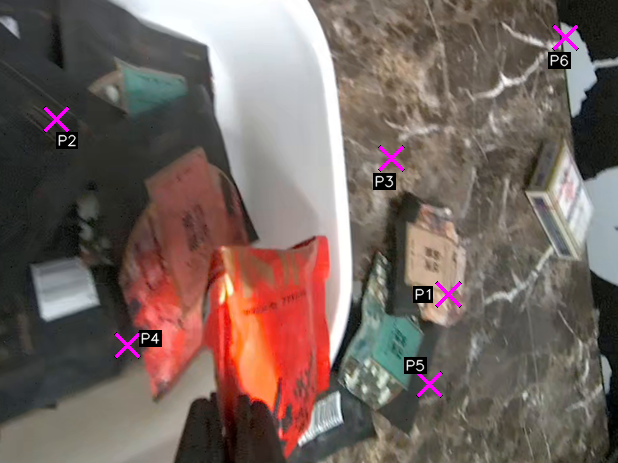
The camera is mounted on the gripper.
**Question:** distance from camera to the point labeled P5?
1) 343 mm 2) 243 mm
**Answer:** 1

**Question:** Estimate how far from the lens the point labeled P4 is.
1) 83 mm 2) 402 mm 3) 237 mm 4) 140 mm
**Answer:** 4

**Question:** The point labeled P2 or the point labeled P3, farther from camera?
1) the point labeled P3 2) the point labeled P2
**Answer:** 1

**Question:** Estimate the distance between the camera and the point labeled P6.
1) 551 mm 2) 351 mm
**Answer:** 1

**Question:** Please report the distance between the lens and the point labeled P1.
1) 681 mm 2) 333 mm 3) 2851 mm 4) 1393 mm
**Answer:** 2

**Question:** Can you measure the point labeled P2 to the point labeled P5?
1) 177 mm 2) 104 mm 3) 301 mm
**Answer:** 3

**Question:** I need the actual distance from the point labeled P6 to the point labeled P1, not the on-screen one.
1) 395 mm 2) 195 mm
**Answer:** 1

